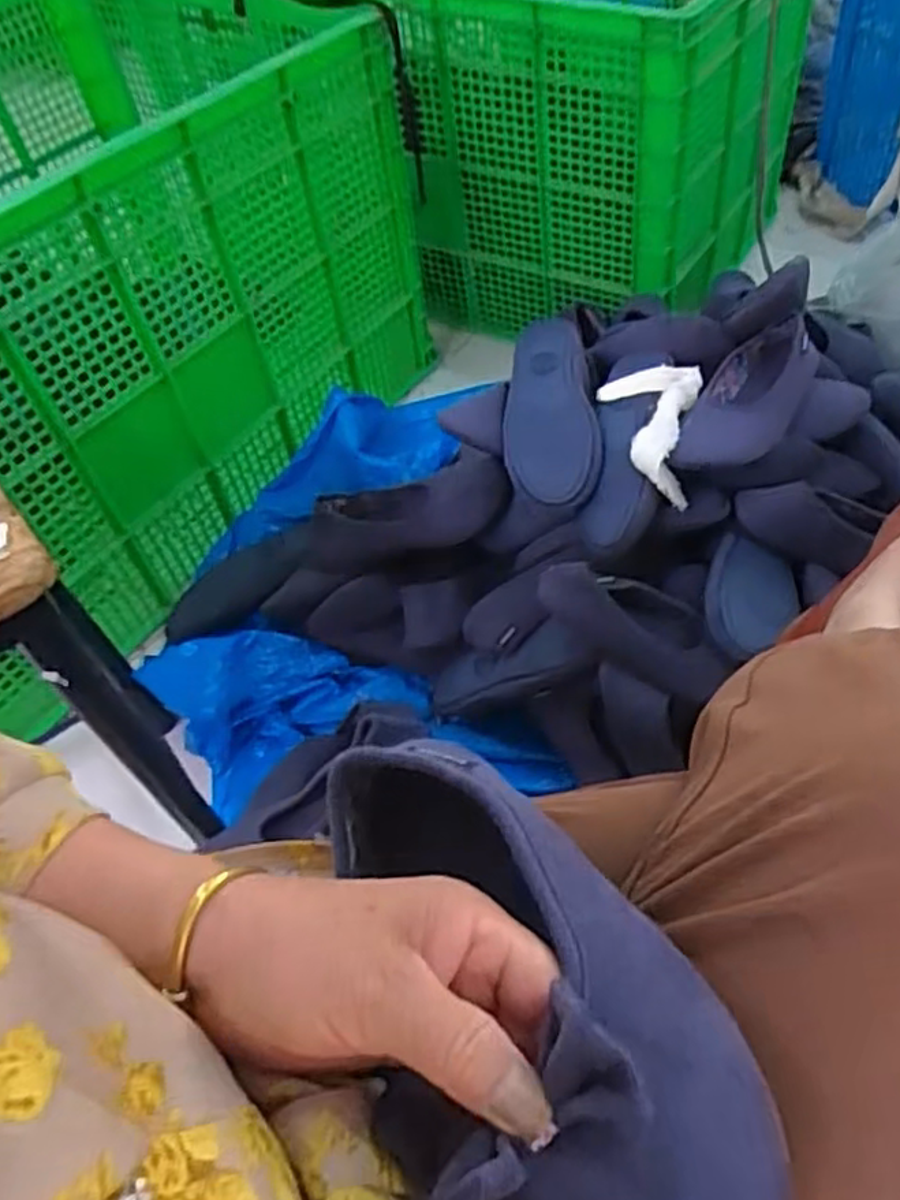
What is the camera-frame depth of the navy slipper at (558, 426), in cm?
90.7
